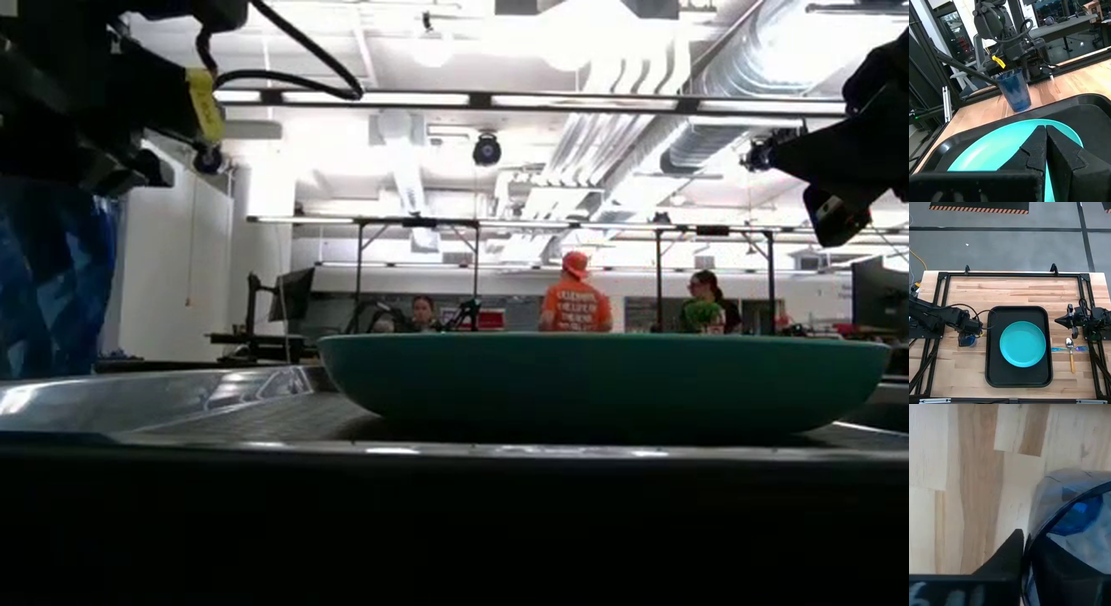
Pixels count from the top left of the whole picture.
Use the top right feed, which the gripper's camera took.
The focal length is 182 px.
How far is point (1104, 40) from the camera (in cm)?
213.3
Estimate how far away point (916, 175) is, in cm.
3.4
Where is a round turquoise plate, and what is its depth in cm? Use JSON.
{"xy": [987, 149], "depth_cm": 39.2}
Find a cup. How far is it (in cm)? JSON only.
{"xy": [1014, 89], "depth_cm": 50.9}
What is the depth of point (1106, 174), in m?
0.04
